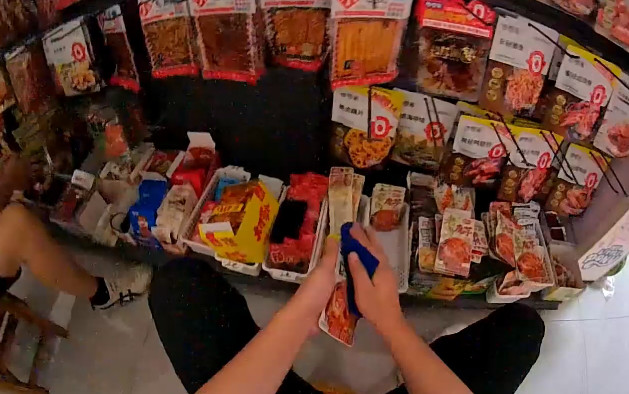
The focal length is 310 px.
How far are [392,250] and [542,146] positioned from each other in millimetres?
554

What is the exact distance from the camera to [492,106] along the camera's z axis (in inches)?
25.19

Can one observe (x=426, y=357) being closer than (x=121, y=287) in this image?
Yes

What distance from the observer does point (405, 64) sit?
2.075 feet

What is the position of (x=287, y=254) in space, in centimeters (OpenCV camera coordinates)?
(-6.8, 14.0, 74.8)

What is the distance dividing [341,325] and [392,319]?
0.234 ft

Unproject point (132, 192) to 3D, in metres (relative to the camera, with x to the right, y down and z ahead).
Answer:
(-0.597, -0.019, 0.882)

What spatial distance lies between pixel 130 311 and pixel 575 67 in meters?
1.480

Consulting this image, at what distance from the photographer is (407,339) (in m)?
0.356

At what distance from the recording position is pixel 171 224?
0.814 metres

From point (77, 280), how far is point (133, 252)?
0.279m

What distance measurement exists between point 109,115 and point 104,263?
47.7cm

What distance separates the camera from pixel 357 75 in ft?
2.119

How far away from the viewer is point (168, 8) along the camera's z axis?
0.572m

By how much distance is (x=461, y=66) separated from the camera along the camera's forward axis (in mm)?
592

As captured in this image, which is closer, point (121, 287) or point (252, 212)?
point (252, 212)

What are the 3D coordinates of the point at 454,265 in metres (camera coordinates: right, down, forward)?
(0.332, 0.160, 0.667)

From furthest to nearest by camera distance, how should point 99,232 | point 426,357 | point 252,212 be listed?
point 99,232 > point 252,212 > point 426,357

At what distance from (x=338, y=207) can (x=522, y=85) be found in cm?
61.1

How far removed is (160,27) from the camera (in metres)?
0.623

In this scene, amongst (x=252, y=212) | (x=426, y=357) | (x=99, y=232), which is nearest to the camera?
(x=426, y=357)

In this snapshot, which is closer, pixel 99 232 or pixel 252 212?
pixel 252 212

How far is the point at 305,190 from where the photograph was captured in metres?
0.868
